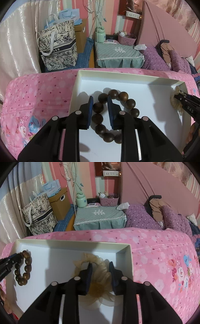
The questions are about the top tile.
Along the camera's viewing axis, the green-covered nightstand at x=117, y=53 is 66 cm out.
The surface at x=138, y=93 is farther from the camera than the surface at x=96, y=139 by 5 cm.
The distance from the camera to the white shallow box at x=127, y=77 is 14 cm.
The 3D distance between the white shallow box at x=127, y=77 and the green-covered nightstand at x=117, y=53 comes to 57 cm.
